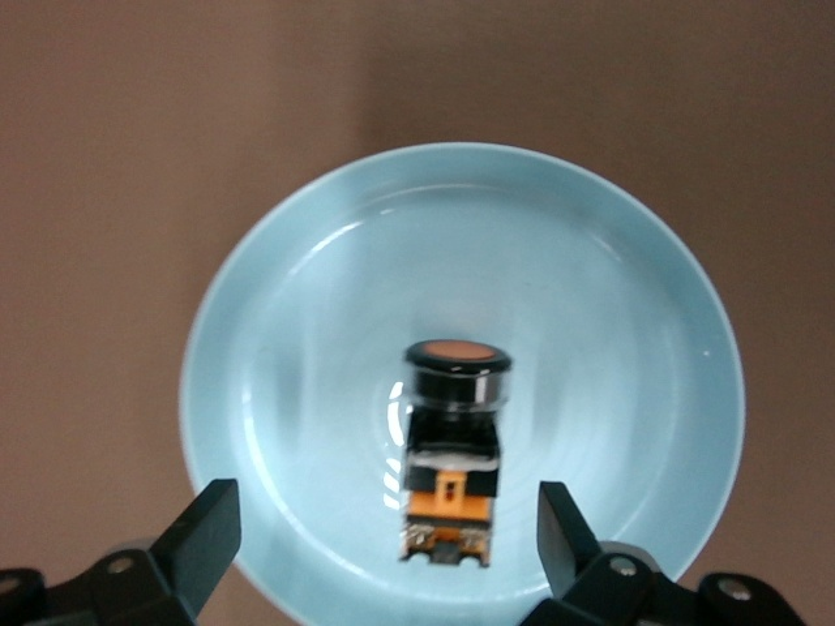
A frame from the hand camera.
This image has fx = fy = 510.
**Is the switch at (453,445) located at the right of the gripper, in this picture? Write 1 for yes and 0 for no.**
1

